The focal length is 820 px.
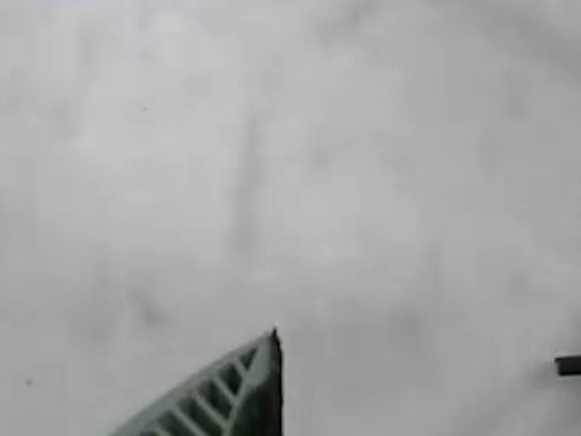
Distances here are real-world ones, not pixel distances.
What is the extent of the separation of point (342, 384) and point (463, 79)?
5.9 cm

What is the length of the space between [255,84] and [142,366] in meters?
0.056

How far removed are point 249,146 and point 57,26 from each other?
4.4 centimetres

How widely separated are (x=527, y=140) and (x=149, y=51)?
0.234 feet

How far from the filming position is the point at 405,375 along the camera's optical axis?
0.487 feet

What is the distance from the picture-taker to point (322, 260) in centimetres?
15.1

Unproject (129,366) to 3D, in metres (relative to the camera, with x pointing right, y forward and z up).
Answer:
(-0.030, 0.155, -0.027)

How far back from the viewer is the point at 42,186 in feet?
0.519

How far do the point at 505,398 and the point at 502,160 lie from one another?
1.66 inches

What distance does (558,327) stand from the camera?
0.145 m

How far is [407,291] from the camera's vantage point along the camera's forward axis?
149 millimetres

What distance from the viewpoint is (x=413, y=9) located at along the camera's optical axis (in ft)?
0.488

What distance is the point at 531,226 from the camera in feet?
0.478

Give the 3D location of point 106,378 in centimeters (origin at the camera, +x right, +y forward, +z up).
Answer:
(-3.4, 15.6, -3.0)

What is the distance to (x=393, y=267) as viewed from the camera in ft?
0.489

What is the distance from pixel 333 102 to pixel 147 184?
0.038 metres

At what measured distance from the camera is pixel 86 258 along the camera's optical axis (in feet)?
0.514

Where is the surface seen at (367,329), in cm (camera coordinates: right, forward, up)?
(1.4, 14.9, -2.0)
